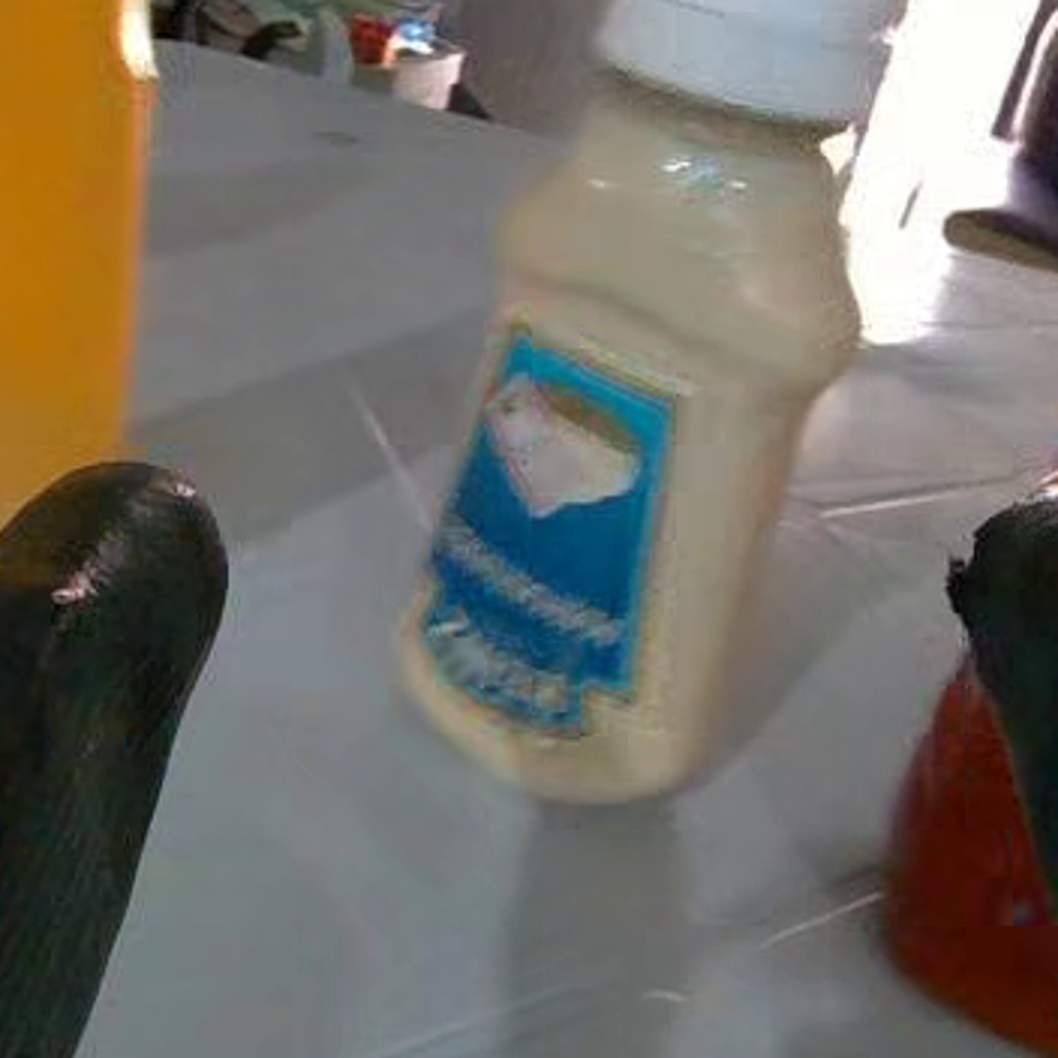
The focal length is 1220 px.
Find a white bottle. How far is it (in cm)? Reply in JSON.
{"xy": [674, 329], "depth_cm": 16.2}
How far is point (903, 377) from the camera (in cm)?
43.7
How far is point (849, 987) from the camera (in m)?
0.180
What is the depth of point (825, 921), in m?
0.190
